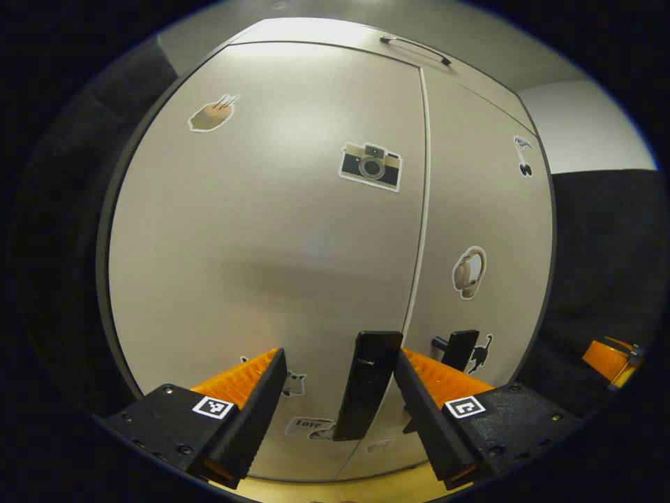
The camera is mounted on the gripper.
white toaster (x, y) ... not in frame
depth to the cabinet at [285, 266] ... 141 mm
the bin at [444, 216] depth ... can't see any bin
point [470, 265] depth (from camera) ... 170 mm
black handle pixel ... [368, 384]
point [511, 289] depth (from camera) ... 186 mm
